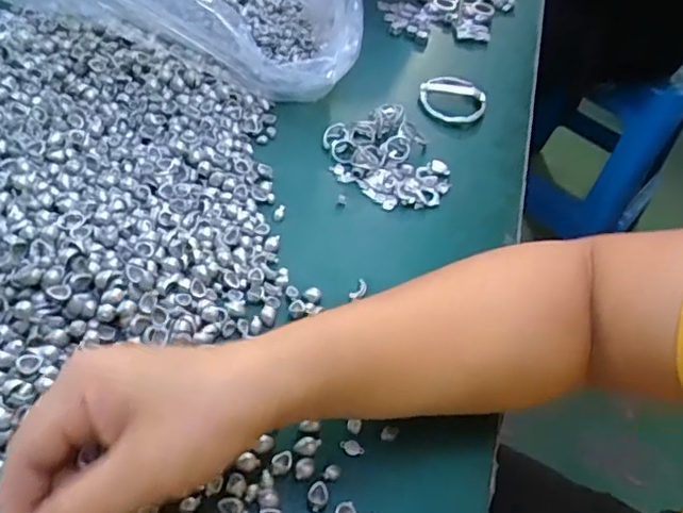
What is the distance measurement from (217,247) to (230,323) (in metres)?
0.055

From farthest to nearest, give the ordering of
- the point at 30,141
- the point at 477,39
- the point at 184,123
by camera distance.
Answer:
the point at 477,39 > the point at 184,123 > the point at 30,141

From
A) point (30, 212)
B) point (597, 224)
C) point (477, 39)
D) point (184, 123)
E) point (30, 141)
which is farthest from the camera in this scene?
point (597, 224)

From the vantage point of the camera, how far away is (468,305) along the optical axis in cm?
30.2

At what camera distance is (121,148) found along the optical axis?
0.446 m

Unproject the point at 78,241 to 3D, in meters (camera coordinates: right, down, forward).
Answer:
(-0.157, -0.009, 0.369)

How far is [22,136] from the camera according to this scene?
411 millimetres

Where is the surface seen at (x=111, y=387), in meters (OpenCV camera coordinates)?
(-0.087, 0.049, 0.233)

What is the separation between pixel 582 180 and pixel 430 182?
1.207 metres

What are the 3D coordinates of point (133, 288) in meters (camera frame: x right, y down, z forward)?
(-0.122, 0.019, 0.363)

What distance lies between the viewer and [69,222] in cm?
37.6

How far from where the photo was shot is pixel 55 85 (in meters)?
0.458

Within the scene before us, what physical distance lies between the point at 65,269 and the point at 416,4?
453 millimetres

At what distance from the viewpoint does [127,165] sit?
435 millimetres

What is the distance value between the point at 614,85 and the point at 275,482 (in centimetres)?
96.9

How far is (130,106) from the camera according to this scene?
0.467m

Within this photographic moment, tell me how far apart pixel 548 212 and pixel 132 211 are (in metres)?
1.089

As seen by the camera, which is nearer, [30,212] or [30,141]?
[30,212]

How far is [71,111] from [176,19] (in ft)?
0.408

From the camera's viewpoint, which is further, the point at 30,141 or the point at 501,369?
the point at 30,141

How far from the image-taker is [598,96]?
3.516 ft

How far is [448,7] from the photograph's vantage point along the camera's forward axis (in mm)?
631

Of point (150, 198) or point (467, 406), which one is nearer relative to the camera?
point (467, 406)
